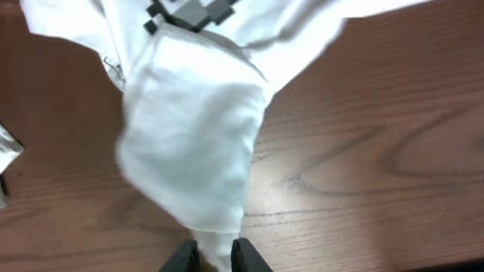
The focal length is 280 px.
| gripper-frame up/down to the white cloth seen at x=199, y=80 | 2.6 cm up |
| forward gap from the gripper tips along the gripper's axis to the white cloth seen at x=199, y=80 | 16.0 cm |
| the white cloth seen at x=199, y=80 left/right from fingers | 1.3 cm left |
